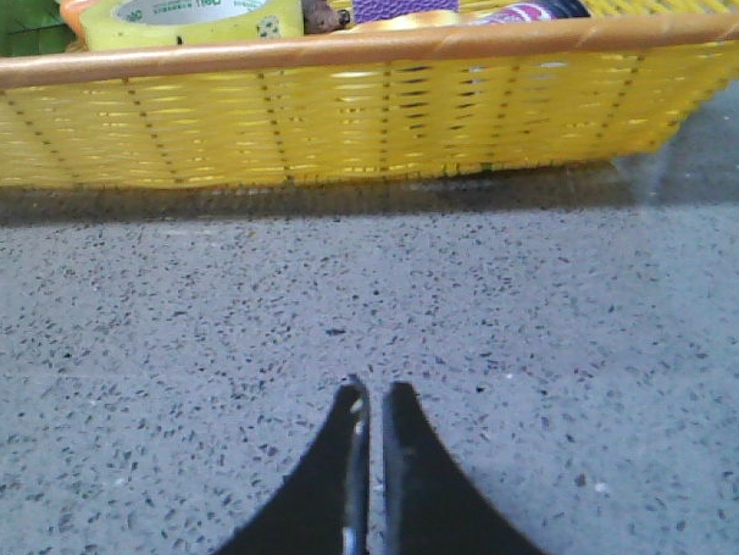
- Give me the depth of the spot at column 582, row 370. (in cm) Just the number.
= 17.5
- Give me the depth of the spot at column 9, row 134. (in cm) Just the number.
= 22.6
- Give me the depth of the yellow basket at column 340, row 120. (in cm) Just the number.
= 21.3
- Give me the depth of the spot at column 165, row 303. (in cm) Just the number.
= 20.9
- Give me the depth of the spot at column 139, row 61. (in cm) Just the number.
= 19.0
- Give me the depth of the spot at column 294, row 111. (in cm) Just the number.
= 20.9
